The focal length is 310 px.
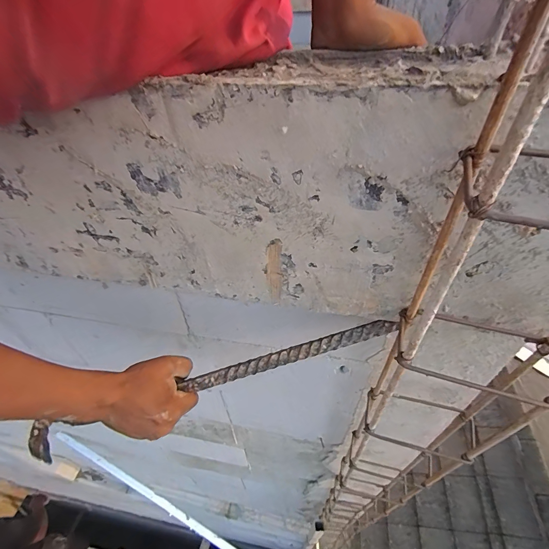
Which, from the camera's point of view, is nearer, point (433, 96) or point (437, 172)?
point (433, 96)

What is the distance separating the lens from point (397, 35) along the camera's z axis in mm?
279

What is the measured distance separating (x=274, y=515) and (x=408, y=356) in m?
2.00

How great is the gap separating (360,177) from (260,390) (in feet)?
1.77

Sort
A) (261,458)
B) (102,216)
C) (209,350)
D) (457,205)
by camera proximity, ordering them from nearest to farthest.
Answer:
(457,205)
(102,216)
(209,350)
(261,458)

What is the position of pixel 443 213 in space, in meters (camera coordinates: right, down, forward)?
(0.137, -0.049, 0.253)

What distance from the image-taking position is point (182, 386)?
373 mm

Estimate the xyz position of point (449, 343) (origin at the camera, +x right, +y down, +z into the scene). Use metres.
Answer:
(0.235, 0.093, 0.420)

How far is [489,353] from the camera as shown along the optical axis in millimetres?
426

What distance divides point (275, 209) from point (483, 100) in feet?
0.54

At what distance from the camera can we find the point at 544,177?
0.22 metres

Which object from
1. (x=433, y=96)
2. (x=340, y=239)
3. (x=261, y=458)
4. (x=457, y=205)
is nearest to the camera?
(x=433, y=96)

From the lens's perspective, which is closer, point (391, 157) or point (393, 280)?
point (391, 157)

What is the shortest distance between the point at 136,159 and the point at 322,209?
169 millimetres

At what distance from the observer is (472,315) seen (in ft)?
1.08

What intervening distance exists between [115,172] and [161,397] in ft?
0.78

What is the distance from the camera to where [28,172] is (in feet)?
1.03

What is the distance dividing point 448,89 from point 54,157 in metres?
0.33

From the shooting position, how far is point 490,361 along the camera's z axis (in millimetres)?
440

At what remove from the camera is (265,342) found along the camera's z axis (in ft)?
1.72

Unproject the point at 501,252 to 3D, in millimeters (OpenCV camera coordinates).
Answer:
(196, -19, 270)

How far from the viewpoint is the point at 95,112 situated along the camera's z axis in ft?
0.83

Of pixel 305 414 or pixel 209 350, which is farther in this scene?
pixel 305 414
